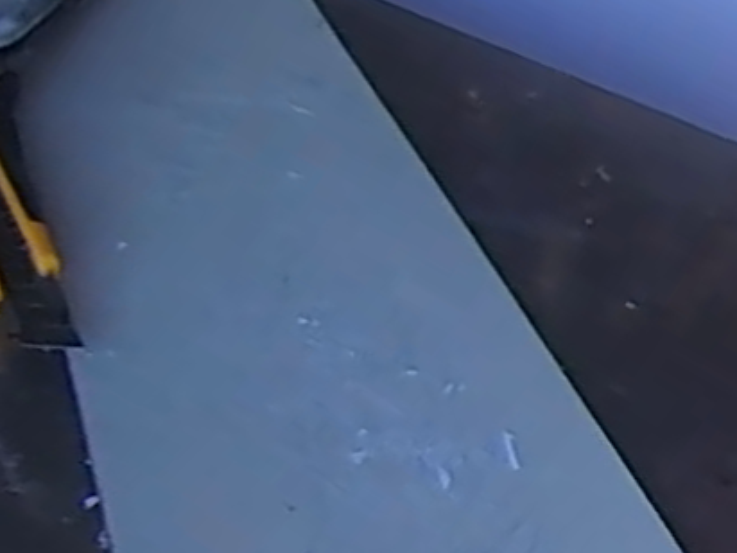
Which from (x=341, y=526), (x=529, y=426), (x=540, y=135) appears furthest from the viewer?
(x=540, y=135)

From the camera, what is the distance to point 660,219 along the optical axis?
0.43 metres

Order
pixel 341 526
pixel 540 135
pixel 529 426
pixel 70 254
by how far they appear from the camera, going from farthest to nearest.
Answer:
pixel 540 135 → pixel 70 254 → pixel 529 426 → pixel 341 526

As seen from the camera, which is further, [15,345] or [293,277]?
[293,277]

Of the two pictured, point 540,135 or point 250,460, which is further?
point 540,135

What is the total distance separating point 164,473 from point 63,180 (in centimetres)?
13.1

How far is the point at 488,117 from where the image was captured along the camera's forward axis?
1.576 feet

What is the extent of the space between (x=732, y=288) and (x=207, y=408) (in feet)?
0.61

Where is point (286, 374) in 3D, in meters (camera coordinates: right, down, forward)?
(-0.024, 0.028, 0.344)

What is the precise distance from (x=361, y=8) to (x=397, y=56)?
5.3cm

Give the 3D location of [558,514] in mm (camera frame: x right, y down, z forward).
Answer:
(50, 63, 309)

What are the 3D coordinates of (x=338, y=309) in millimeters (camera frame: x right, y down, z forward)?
(-9, 10, 370)

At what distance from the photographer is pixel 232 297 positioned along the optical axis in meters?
0.37

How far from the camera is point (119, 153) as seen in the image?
0.42 metres

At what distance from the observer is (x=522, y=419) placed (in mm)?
336

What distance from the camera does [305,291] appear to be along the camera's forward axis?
37.7 centimetres

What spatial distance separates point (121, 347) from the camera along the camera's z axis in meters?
0.34

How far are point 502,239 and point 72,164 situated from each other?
15.0 centimetres

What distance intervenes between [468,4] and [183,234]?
129.5cm

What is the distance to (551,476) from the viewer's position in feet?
1.05

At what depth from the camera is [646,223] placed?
1.400ft

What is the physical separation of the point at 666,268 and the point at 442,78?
0.14 metres
